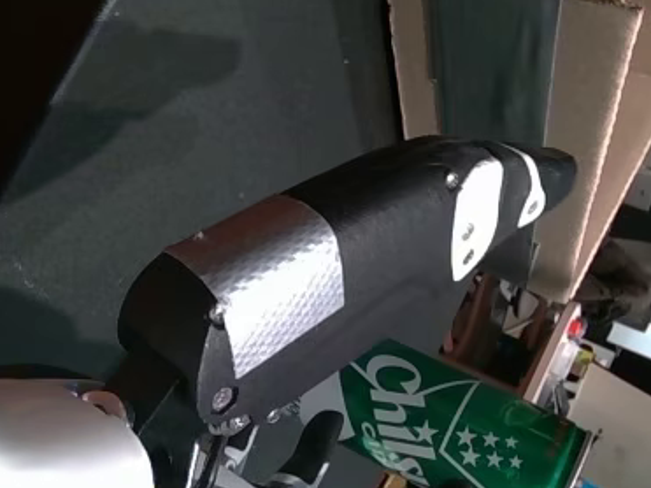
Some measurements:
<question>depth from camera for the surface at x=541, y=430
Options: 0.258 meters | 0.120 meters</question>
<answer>0.258 meters</answer>
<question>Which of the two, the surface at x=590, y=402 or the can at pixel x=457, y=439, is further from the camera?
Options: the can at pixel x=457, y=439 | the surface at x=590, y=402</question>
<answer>the surface at x=590, y=402</answer>
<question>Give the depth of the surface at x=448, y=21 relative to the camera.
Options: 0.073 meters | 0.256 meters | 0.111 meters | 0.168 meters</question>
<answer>0.256 meters</answer>
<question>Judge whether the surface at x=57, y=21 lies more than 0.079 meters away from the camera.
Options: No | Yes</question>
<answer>Yes</answer>
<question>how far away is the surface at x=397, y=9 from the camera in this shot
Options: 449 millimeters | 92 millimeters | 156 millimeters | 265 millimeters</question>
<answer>265 millimeters</answer>
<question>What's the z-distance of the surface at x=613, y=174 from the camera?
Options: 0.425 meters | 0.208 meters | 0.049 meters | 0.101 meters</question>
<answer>0.425 meters</answer>
